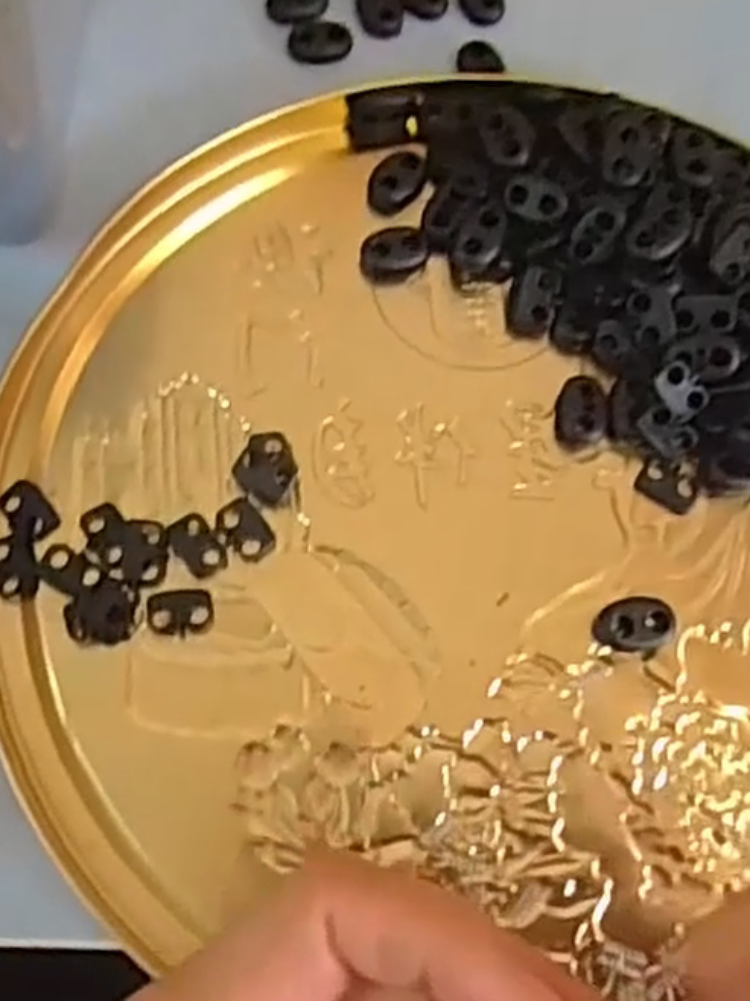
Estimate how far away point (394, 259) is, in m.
0.331
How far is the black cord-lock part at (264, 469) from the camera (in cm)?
31.0
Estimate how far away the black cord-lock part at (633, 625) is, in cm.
29.8
